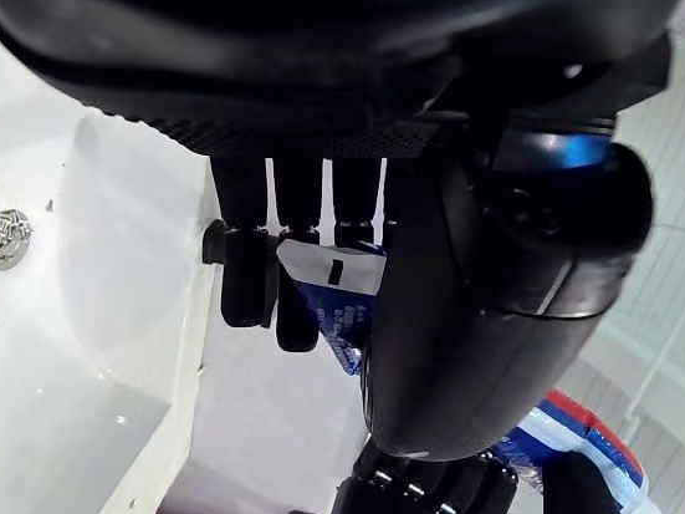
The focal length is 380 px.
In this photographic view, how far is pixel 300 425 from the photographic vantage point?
2.078 feet

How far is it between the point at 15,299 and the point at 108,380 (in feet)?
0.474

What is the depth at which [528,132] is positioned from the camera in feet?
0.163

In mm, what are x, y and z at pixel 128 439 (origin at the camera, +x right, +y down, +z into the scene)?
(-241, 207, 438)

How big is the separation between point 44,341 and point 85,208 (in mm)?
149

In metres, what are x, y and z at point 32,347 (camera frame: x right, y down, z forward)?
(-0.320, 0.095, 0.410)

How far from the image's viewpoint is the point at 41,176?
0.382m

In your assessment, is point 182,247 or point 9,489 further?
point 182,247

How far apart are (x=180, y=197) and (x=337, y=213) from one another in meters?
0.350

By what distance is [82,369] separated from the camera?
45.9 centimetres

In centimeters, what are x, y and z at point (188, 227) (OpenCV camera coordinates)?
(-18.0, -3.4, 45.8)

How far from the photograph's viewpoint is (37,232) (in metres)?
0.396

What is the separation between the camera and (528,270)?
0.044 m

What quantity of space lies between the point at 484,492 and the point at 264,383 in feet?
1.597

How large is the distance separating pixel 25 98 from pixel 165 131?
1.120 feet

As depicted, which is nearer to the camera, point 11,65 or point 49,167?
point 11,65

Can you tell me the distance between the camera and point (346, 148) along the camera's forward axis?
3.49 inches

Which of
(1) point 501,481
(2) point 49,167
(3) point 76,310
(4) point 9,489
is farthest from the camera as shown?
(3) point 76,310

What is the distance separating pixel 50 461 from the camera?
37.5 cm

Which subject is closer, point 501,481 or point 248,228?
point 248,228

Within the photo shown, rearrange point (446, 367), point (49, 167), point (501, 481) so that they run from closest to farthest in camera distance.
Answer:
point (446, 367), point (501, 481), point (49, 167)

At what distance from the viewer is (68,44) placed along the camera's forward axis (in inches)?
1.81

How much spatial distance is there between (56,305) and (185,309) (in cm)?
12.8
